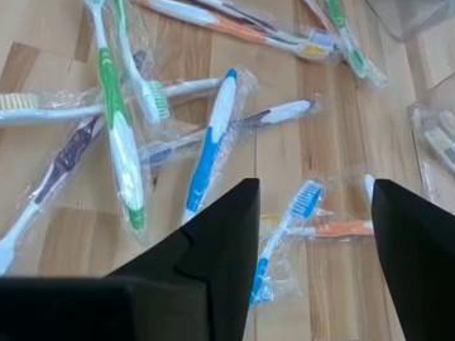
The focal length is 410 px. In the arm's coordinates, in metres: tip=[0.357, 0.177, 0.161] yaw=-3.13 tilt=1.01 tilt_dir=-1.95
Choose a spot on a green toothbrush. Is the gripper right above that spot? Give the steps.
Green toothbrush: at (121, 137)
Spot straight below the gripper: (138, 290)
Offset right in the image ≈ -0.032 m
Offset up in the image ≈ 0.078 m
Image right, in the arm's axes = (cos(yaw), sin(yaw)) = (cos(-3.13), sin(-3.13)) = (-1.000, -0.012)
Image up, in the arm's axes = (-sin(yaw), cos(yaw)) = (0.012, -1.000)
Move = offset right × image right + offset up × image up = -0.032 × (-1.000, -0.012) + 0.078 × (0.012, -1.000) = (0.033, -0.078) m
Goal = tip + move = (0.357, 0.177) + (0.033, -0.078) = (0.390, 0.099) m
Distance to move = √(0.033² + (-0.078)²) = 0.085 m
Lined up (within 0.02 m)? 0.085 ≥ 0.02, so no
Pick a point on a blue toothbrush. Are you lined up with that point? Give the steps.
Blue toothbrush: at (225, 97)
Spot straight below the gripper: (138, 290)
Offset right in the image ≈ 0.033 m
Offset up in the image ≈ 0.132 m
Image right, in the arm's axes = (cos(yaw), sin(yaw)) = (cos(-3.13), sin(-3.13)) = (-1.000, -0.012)
Image up, in the arm's axes = (-sin(yaw), cos(yaw)) = (0.012, -1.000)
Move = offset right × image right + offset up × image up = 0.033 × (-1.000, -0.012) + 0.132 × (0.012, -1.000) = (-0.031, -0.132) m
Goal = tip + move = (0.357, 0.177) + (-0.031, -0.132) = (0.326, 0.045) m
Distance to move = √((-0.031)² + (-0.132)²) = 0.136 m
Lined up (within 0.02 m)? 0.136 ≥ 0.02, so no
